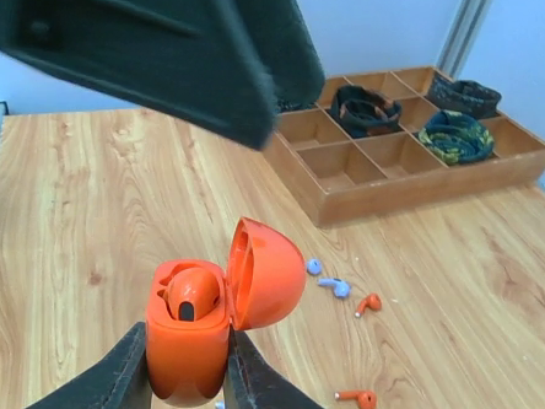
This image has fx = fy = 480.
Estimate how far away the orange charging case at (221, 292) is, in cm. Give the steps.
Actual size ≈ 4.7 cm
Edges: (149, 373), (277, 231)
Size in pixels = √((277 - 149)² + (373 - 231)²) = 191 px
Depth = focal length × actual size / size in pixels = 480 × 4.7 / 191 = 11.8 cm
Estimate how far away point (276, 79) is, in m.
0.201
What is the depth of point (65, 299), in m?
0.460
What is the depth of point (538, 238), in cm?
56.4
